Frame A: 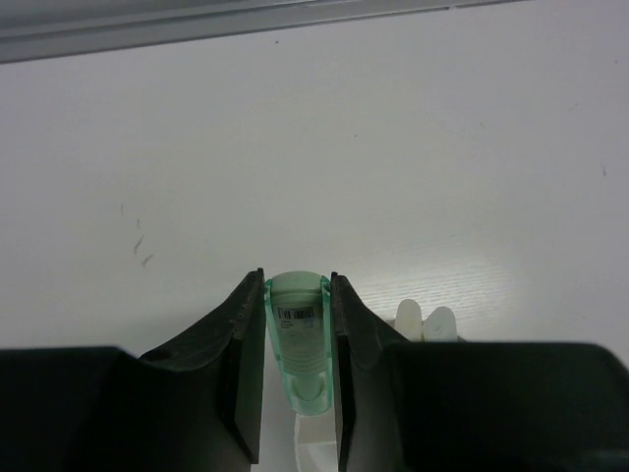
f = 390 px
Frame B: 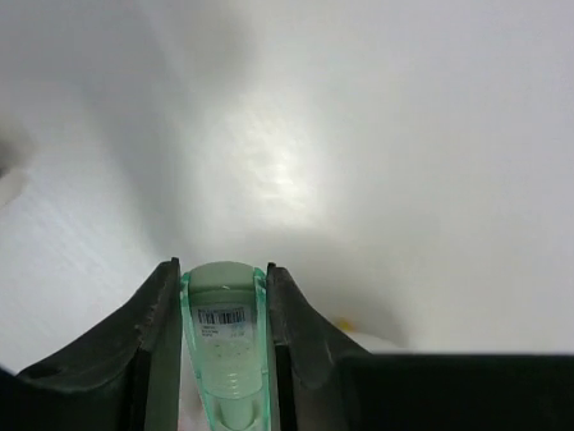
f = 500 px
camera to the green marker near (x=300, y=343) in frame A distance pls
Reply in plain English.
Close to 155 mm.
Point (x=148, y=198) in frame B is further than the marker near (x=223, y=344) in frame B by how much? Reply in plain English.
Point (x=148, y=198) in frame B sits 74 mm further back.
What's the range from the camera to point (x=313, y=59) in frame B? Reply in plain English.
Depth: 214 mm.
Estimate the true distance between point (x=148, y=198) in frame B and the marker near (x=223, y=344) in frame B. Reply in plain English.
Around 97 mm.
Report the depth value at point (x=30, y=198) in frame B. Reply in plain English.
207 mm, roughly.
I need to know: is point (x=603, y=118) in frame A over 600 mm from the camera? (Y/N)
N
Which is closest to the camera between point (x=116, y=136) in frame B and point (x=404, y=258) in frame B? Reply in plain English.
Pretty sure it's point (x=116, y=136) in frame B.
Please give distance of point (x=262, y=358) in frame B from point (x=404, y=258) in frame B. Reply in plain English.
Looks like 139 mm.
